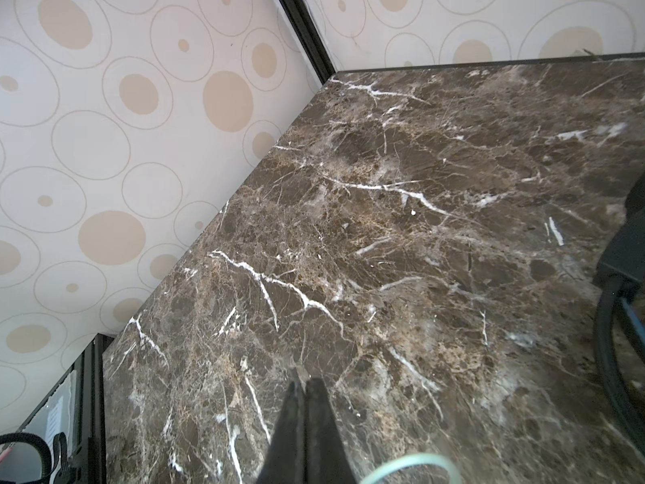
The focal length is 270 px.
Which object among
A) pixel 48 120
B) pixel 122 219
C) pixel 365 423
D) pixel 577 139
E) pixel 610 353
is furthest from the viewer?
pixel 122 219

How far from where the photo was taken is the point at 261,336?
32.7cm

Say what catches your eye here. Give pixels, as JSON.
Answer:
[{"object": "whitish-green cable", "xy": [408, 460]}]

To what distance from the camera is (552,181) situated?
0.834ft

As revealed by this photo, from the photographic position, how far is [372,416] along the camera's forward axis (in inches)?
9.04

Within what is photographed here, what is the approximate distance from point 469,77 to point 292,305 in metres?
0.36

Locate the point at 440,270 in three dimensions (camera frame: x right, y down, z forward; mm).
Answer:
(110, 25, 263)

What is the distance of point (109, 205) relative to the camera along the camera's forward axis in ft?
1.55

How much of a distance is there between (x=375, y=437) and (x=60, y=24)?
61.8 cm

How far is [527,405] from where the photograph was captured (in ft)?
0.62

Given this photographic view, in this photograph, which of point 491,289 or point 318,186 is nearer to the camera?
point 491,289

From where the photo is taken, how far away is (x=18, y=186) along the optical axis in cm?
39.1

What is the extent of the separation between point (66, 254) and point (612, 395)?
0.69 m

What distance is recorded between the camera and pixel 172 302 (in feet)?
1.51

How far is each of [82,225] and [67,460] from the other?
0.34 metres

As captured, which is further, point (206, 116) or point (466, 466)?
point (206, 116)

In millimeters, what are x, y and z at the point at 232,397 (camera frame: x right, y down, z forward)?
(-104, 166, 305)

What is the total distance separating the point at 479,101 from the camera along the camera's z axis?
342 mm
